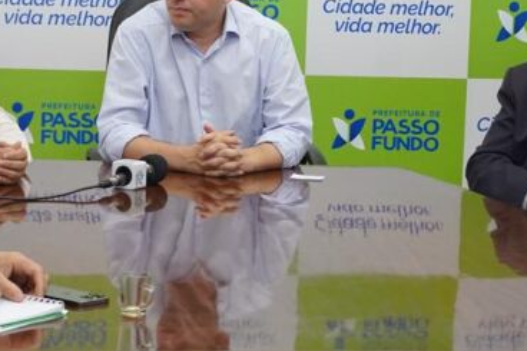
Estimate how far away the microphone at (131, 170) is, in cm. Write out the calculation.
Opposite edges: (102, 184), (167, 174)
Real span parallel to the image plane ~ 16.4 cm
Span in the image = sqrt((167 - 102)**2 + (184 - 174)**2) = 66 px
Focal length ~ 1420 px
Depth = focal length * real span / span in the image = 1420 * 16.4 / 66 = 352.8 cm
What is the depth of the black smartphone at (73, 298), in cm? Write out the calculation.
Opposite edges: (46, 291), (107, 305)
Real span parallel to the image plane ~ 9.5 cm
Span in the image = sqrt((107 - 46)**2 + (305 - 291)**2) = 63 px
Depth = focal length * real span / span in the image = 1420 * 9.5 / 63 = 214.1 cm
